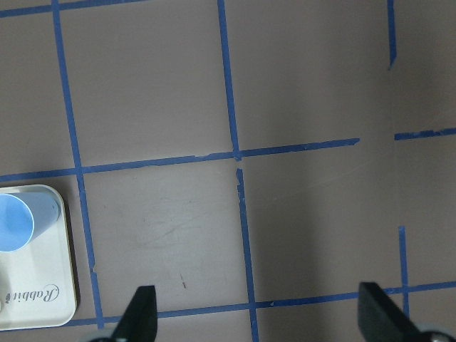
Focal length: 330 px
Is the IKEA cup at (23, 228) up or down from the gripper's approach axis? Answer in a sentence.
In gripper coordinates, pointing straight at the IKEA cup at (23, 228) requires the gripper to move down.
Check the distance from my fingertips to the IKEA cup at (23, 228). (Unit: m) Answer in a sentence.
From the fingertips, the distance to the IKEA cup at (23, 228) comes to 0.418 m.
